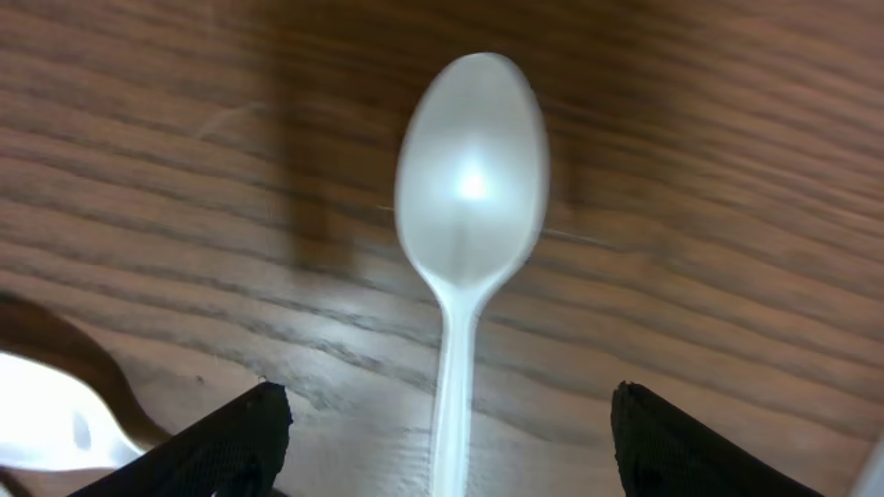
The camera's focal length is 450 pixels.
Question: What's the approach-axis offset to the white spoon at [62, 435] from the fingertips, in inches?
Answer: 0.9 in.

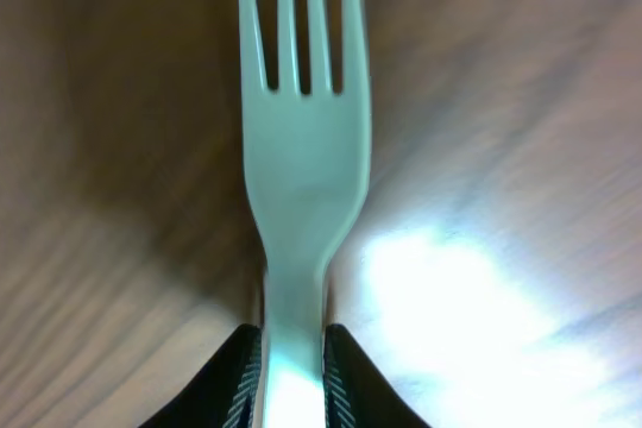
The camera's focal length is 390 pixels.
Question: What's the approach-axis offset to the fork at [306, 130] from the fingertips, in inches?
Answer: 0.3 in.

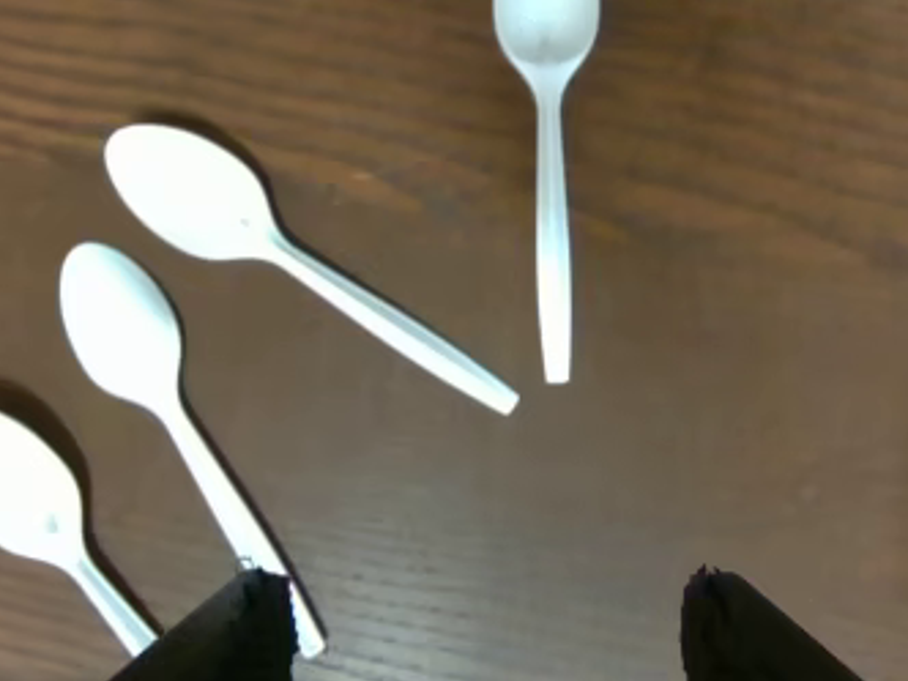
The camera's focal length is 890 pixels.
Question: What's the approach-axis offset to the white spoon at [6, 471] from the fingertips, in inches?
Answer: 7.1 in.

